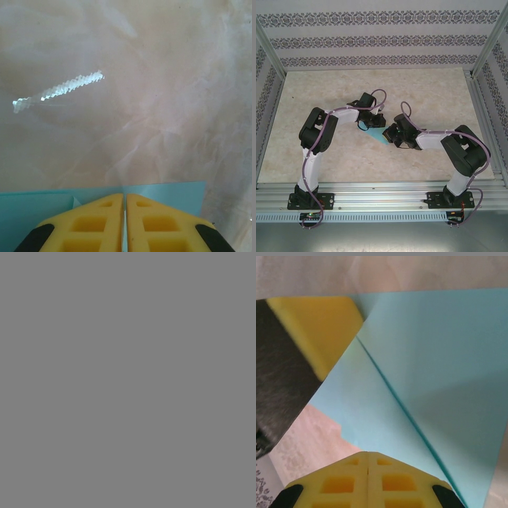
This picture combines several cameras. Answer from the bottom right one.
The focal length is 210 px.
Identify the one closer to the camera: the spot at pixel (271, 267) or the paper near (436, 350). Answer in a sentence. Comparing the spot at pixel (271, 267) with the paper near (436, 350), the nearer to the camera is the paper near (436, 350).
Identify the one closer to the camera: the spot at pixel (373, 411) or the spot at pixel (387, 338). Answer in a sentence. Comparing the spot at pixel (373, 411) with the spot at pixel (387, 338), the nearer to the camera is the spot at pixel (387, 338).
Identify the one closer to the camera: the spot at pixel (494, 387) or the spot at pixel (267, 485). Answer in a sentence. Comparing the spot at pixel (494, 387) with the spot at pixel (267, 485), the nearer to the camera is the spot at pixel (494, 387).
Identify the one closer to the camera: the spot at pixel (379, 333) or the spot at pixel (290, 368). Answer in a sentence. Comparing the spot at pixel (379, 333) with the spot at pixel (290, 368), the nearer to the camera is the spot at pixel (290, 368).
Now find how far the spot at pixel (267, 485) is from the paper near (436, 350). Measure in cm. Answer in a sentence. The estimated distance from the spot at pixel (267, 485) to the paper near (436, 350) is 67.1 cm.
